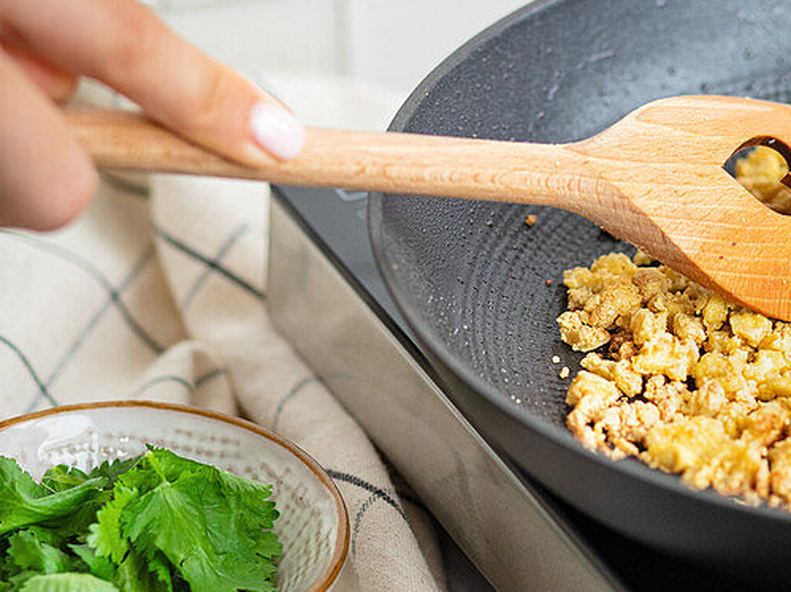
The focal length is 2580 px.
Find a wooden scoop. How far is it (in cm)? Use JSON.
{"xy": [634, 187], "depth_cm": 73.0}
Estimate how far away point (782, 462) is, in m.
0.687
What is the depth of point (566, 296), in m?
0.777
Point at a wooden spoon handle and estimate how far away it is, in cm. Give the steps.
Pixel: (359, 160)
Opposite edges: (75, 133), (599, 181)
Size in the image = √((599 - 75)² + (181 - 133)²) = 526 px
Actual size ≈ 13.7 cm
Distance from the camera = focal length × actual size / size in the image = 2580 × 13.7 / 526 = 67.2 cm
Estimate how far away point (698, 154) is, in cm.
74.7
